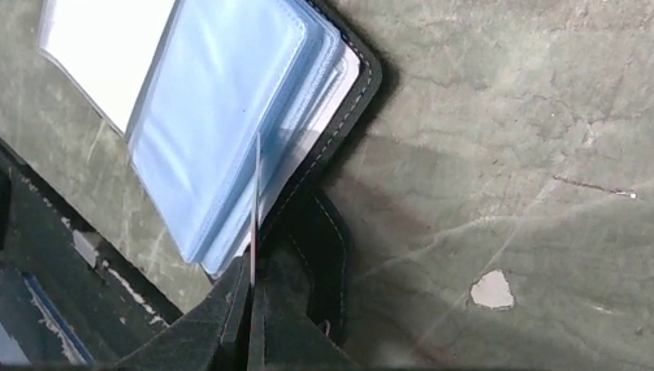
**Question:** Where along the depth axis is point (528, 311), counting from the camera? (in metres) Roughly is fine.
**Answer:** 0.12 m.

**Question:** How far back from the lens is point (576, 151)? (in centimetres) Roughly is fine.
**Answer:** 11 cm from the camera.

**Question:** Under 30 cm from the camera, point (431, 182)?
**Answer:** Yes.

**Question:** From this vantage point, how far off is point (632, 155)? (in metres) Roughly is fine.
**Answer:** Depth: 0.11 m.

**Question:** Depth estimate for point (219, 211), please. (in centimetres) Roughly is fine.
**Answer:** Somewhere near 18 cm.

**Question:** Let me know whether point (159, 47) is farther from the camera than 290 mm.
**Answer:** No.

